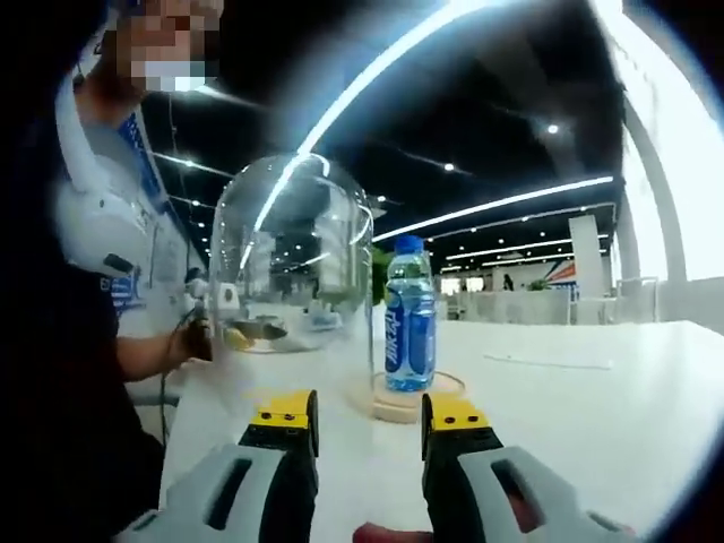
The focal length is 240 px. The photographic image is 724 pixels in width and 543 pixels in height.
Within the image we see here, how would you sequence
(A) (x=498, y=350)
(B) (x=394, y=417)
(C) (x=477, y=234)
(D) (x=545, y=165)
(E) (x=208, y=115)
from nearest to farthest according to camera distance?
1. (B) (x=394, y=417)
2. (A) (x=498, y=350)
3. (E) (x=208, y=115)
4. (D) (x=545, y=165)
5. (C) (x=477, y=234)

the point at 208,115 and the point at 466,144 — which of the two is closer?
the point at 208,115

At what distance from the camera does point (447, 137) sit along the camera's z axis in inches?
100.26

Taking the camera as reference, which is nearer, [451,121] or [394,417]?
[394,417]

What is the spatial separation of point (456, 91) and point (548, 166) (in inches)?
77.93

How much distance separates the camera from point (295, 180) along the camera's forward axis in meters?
0.17

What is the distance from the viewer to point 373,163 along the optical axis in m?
3.19

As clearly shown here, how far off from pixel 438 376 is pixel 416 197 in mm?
4067

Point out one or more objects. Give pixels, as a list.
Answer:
- clear glass cover [294,266]

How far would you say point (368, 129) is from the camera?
252.0 cm

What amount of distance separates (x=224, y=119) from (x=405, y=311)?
3.15 m

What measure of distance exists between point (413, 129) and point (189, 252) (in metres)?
5.63

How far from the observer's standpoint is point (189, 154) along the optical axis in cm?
239.5

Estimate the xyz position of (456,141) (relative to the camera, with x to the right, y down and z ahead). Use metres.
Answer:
(1.109, -1.777, 2.600)

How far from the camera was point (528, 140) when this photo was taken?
223.3cm

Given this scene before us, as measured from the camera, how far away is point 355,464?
154 mm

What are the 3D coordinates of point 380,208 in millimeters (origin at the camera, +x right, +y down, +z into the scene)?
(188, -1351, 4478)

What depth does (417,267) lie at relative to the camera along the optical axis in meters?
0.31
